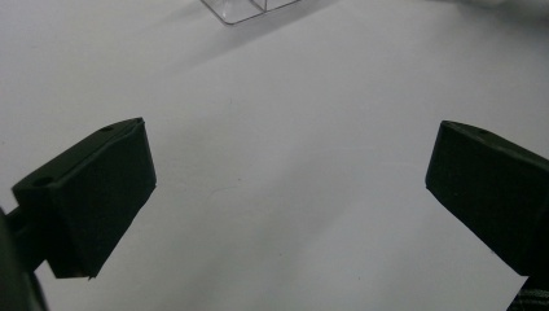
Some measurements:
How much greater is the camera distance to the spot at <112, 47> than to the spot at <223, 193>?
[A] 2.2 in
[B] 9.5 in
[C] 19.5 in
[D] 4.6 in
A
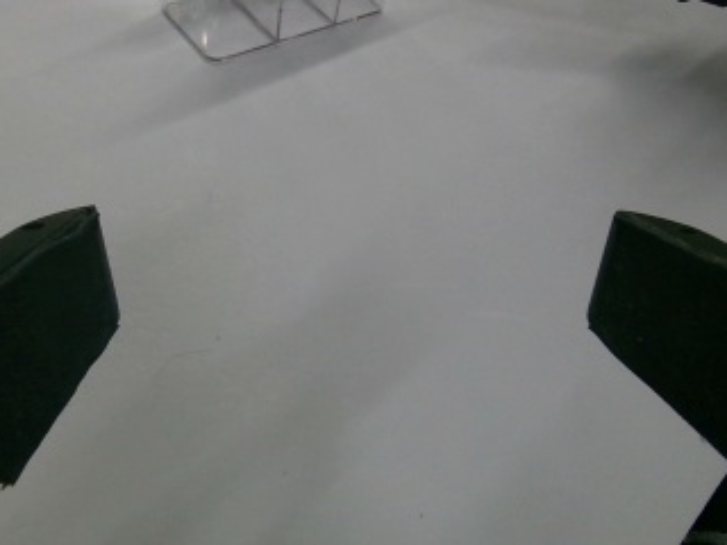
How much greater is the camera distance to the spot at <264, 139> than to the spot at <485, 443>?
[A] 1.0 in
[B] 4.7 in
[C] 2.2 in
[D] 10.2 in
C
